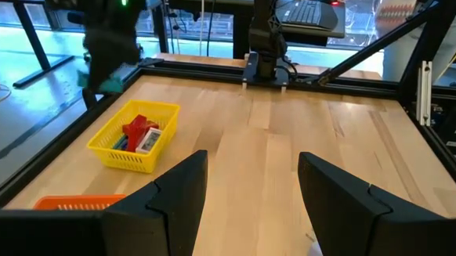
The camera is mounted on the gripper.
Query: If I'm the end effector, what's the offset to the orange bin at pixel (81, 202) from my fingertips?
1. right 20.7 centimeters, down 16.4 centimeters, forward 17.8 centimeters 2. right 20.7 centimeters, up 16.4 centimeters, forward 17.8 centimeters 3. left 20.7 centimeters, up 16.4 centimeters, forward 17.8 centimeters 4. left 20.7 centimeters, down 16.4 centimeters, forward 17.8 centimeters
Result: 4
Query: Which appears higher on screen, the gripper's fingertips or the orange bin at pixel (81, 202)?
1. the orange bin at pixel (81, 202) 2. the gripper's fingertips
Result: 2
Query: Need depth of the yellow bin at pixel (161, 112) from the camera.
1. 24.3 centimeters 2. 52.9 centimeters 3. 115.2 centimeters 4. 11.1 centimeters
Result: 2
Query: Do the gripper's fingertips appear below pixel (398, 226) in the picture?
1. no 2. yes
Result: 1
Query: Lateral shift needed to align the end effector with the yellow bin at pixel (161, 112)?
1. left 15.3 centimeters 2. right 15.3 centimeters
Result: 1
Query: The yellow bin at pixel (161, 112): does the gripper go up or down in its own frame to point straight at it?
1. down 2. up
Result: 1
